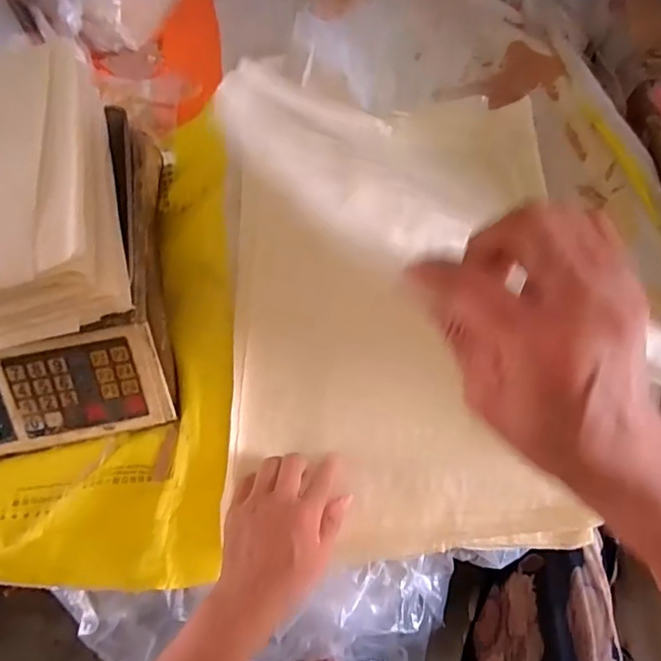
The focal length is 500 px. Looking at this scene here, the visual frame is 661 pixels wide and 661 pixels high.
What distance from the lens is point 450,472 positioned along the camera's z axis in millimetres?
439

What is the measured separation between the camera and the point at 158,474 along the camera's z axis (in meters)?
0.47

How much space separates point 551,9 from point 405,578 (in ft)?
2.48

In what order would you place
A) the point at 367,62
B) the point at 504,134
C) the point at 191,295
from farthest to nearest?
the point at 367,62 → the point at 504,134 → the point at 191,295

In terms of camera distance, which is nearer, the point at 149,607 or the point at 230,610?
the point at 230,610

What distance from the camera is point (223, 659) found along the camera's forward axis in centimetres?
33.7

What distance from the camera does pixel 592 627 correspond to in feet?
1.44

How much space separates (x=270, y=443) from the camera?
0.47 m

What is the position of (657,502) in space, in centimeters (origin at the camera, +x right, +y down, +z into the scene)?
(12.8, 6.7, 18.1)

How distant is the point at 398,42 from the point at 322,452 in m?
0.58

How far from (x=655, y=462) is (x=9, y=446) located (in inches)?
20.27

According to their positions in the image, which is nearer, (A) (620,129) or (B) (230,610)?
(B) (230,610)

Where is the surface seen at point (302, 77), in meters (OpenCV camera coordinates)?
(-0.034, -0.329, 0.665)

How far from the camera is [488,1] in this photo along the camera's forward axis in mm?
736

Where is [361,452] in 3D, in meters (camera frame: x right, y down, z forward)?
(0.030, 0.113, 0.459)

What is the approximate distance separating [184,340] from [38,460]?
0.17 m

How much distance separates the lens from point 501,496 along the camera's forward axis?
43.1 centimetres

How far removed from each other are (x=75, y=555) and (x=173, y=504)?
8.1 centimetres

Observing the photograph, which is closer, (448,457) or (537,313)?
(537,313)

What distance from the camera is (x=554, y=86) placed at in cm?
65.8

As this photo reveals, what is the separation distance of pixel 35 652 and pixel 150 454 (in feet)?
2.28

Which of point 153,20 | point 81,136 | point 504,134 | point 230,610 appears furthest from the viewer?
point 153,20

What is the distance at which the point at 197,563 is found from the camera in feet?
1.44
